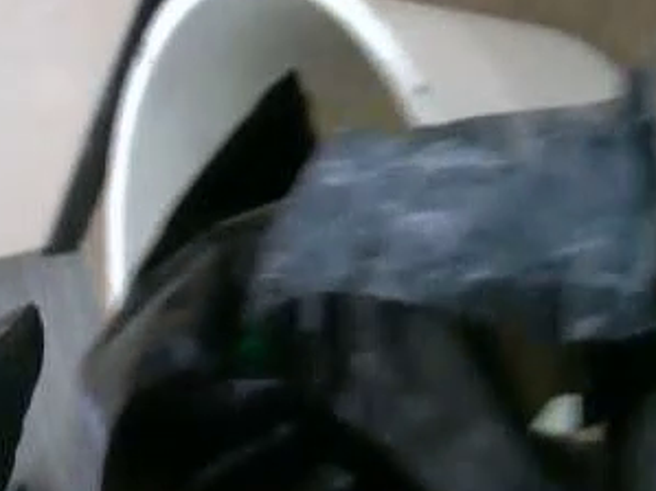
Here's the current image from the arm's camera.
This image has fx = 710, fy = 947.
Could you check which is nearer to the camera, the spot at <224, 108> or the spot at <12, 242>? Answer in a sentence. Between the spot at <12, 242> and the spot at <224, 108>, the nearer to the camera turns out to be the spot at <224, 108>.
Could you check which is nearer to the camera, the spot at <49, 200> or the cream trash bin at <235, 69>? Answer in a sentence. Between the cream trash bin at <235, 69> and the spot at <49, 200>, the nearer to the camera turns out to be the cream trash bin at <235, 69>.
Could you check which is nearer to the camera, the spot at <86, 126> or the spot at <216, 49>? Answer in a sentence. Between the spot at <216, 49> and the spot at <86, 126>, the nearer to the camera turns out to be the spot at <216, 49>.
Depth to the spot at <128, 31>, please. Answer in a sentence. The camera depth at the spot at <128, 31> is 755 mm.
